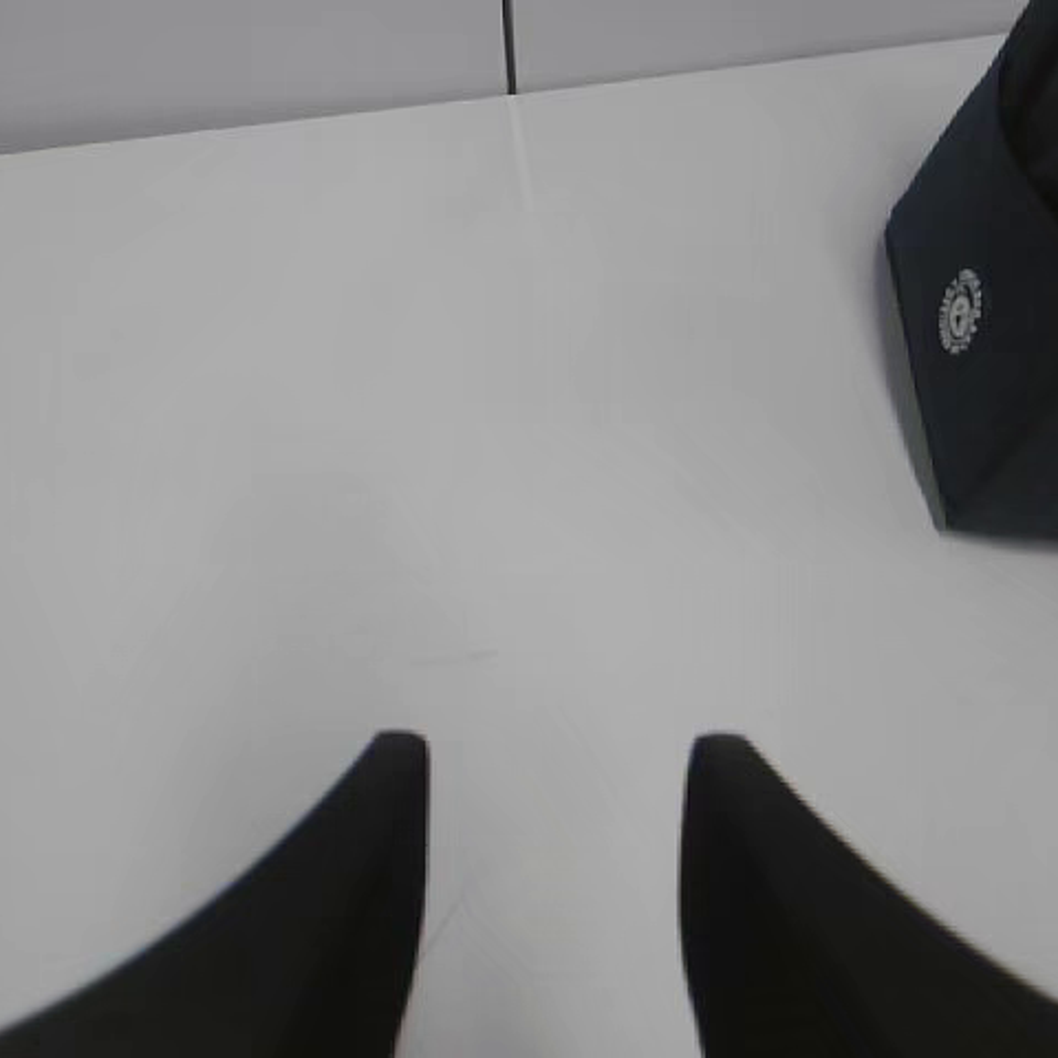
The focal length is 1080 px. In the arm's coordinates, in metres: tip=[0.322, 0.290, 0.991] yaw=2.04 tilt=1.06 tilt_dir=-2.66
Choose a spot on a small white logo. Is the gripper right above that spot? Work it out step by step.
Small white logo: pixel (962, 309)
Going straight down, the gripper lands: below the image
Error right in the image ~ 0.159 m
Error up in the image ~ 0.279 m
Image right, in the arm's axes = (cos(yaw), sin(yaw)) = (cos(2.04), sin(2.04)) = (-0.452, 0.892)
Image up, in the arm's axes = (-sin(yaw), cos(yaw)) = (-0.892, -0.452)
Move = error right * image right + error up * image up = 0.159 * (-0.452, 0.892) + 0.279 * (-0.892, -0.452) = (-0.321, 0.016) m
Goal = tip + move = (0.322, 0.290) + (-0.321, 0.016) = (0.001, 0.306) m
Distance to move = sqrt((-0.321)**2 + 0.016**2) = 0.321 m
Lined up (within 0.02 m)? 0.321 >= 0.02, so no
